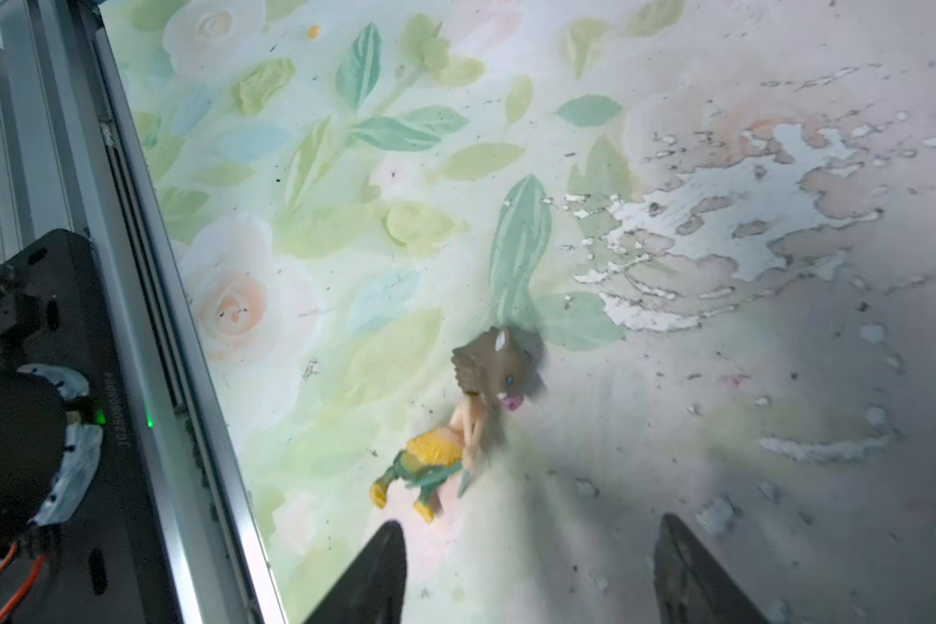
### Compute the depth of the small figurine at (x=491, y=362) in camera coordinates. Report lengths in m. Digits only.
0.14

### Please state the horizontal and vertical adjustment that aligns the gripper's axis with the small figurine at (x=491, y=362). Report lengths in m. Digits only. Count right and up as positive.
(-0.01, +0.01)

